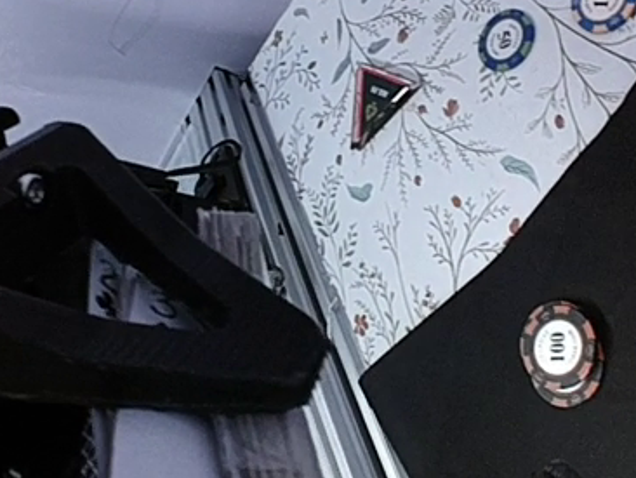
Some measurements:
Input: I'm wondering how far the surface at column 336, row 7 is from the surface at column 635, row 167.
Options: 16.3 cm | 58.0 cm | 30.8 cm | 8.6 cm
Output: 30.8 cm
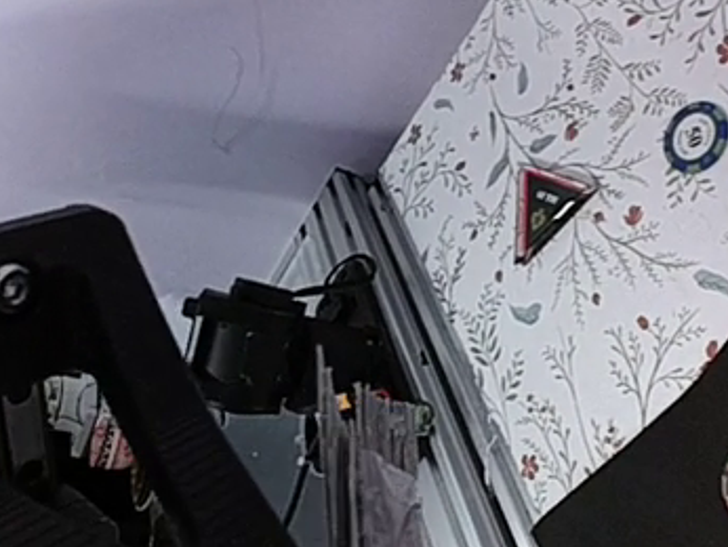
Input: I'm wondering how far the surface at column 78, row 253 is from the surface at column 716, row 186.
Options: 31.1 cm | 6.7 cm | 3.1 cm | 14.4 cm
Output: 31.1 cm
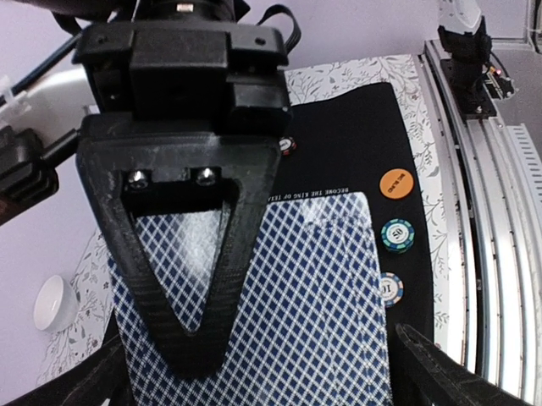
Input: I'm wondering how far the surface at column 256, row 224 is from the surface at column 447, row 229.
Options: 17.8 cm | 9.9 cm | 32.1 cm
Output: 32.1 cm
